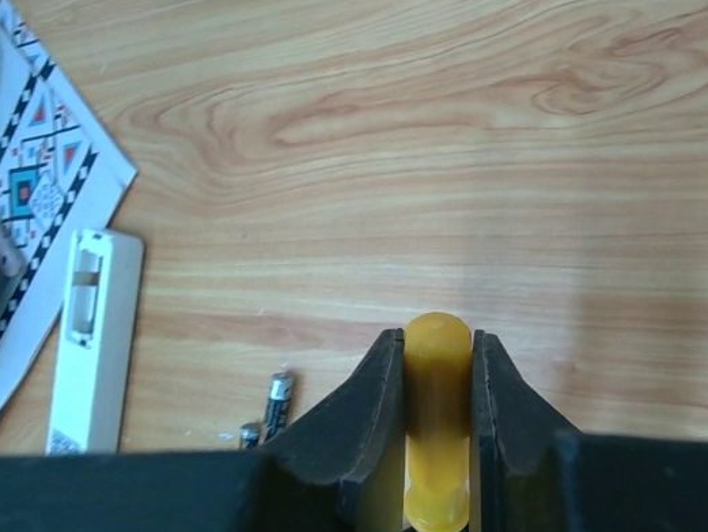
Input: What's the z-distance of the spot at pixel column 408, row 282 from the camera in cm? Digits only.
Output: 24.0
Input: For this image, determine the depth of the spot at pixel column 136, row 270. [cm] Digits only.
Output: 33.1
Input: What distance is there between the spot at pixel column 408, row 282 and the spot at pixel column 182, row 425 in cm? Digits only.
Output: 15.6
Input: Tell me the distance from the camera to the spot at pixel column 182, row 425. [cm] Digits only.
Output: 31.7
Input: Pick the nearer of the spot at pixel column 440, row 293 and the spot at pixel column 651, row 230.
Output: spot at pixel column 651, row 230
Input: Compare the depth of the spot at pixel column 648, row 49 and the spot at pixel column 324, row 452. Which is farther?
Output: spot at pixel column 648, row 49
